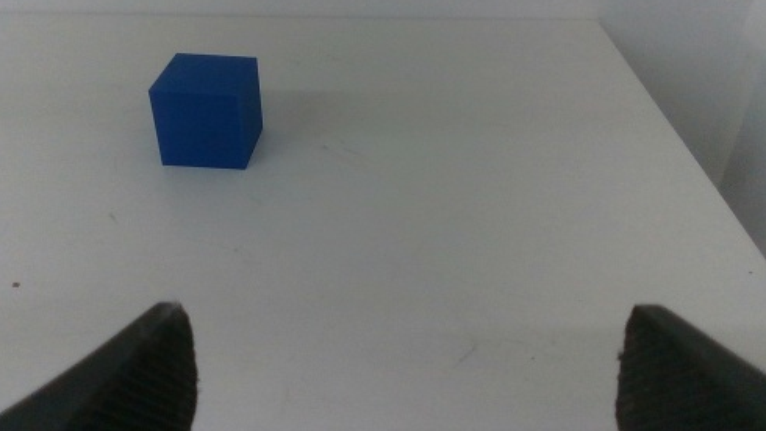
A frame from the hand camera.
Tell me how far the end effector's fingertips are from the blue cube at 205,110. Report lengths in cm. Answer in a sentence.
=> The blue cube at 205,110 sits 31.2 centimetres from the gripper's fingertips.
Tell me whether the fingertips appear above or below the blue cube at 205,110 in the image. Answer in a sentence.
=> In the image, the fingertips are below the blue cube at 205,110.
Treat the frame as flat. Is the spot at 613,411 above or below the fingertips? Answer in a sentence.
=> The spot at 613,411 appears below the fingertips in the frame.
